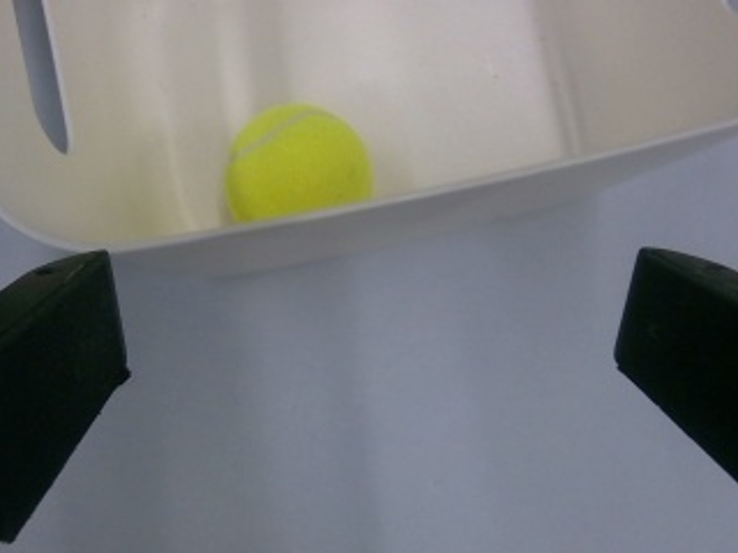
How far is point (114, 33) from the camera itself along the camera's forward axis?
0.798ft

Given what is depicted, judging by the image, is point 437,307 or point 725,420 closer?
point 725,420

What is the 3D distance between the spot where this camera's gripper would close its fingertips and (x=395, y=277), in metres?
0.155

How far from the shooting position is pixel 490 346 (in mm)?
269

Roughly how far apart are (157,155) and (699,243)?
29.6 centimetres

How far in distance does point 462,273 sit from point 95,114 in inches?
7.40

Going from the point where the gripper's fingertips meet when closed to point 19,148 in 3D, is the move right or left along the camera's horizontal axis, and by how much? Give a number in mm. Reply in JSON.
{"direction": "left", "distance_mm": 98}

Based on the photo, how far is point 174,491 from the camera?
0.245 m

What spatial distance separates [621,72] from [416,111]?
0.332 feet

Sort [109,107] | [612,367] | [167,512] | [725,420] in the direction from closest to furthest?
[725,420], [109,107], [167,512], [612,367]

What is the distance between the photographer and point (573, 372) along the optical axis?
27.3 centimetres

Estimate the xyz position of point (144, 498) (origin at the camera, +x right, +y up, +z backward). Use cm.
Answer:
(-11.3, -11.2, -24.4)

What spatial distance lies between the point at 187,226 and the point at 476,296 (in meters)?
0.155

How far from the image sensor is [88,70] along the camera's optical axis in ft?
0.633

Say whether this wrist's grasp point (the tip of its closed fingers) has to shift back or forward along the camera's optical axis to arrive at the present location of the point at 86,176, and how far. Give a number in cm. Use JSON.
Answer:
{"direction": "forward", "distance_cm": 5.9}

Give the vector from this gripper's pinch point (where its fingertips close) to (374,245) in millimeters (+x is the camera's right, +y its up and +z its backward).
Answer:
(2, 22, -140)

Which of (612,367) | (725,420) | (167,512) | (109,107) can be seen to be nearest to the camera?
(725,420)

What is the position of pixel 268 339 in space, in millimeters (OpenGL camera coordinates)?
(-52, -33, -257)

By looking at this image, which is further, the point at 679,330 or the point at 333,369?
the point at 333,369

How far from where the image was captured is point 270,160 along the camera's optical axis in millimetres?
256

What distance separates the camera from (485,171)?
0.903 ft

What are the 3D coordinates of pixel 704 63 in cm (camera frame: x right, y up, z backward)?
(13.7, 8.8, -21.4)

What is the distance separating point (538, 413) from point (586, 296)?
0.223ft

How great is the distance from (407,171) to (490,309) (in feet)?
0.282

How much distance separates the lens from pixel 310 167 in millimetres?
257

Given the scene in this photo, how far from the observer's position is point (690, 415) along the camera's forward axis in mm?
80

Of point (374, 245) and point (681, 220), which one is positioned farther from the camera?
point (681, 220)
